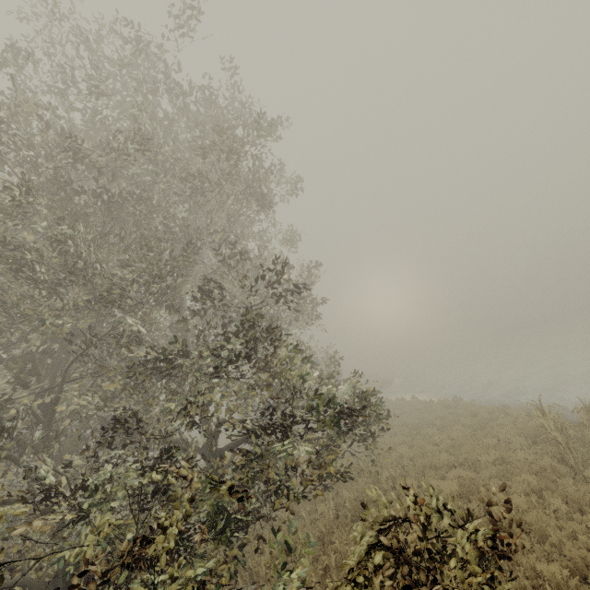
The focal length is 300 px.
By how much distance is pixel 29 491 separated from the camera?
153 inches

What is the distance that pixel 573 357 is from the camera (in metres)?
25.3

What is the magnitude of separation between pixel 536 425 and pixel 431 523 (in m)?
11.8

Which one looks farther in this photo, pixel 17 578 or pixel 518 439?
pixel 518 439

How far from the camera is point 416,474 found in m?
11.4

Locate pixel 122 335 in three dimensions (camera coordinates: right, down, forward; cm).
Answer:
(-377, 87, 643)

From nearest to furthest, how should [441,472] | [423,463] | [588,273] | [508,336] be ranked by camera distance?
1. [441,472]
2. [423,463]
3. [508,336]
4. [588,273]

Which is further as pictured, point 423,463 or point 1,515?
point 423,463

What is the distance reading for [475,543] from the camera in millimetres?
3756

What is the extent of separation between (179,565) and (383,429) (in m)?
9.22

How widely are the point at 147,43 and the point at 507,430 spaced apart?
63.4 feet

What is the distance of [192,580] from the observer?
4.30 m

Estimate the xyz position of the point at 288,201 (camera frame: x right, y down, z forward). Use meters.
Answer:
(-0.27, -3.67, 11.57)

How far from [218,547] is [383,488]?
24.8 ft

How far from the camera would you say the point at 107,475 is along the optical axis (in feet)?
16.5

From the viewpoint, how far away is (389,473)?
12.2m

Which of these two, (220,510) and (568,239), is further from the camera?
(568,239)

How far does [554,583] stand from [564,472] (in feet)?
14.6

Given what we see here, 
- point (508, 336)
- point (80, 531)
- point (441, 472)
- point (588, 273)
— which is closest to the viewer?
point (80, 531)
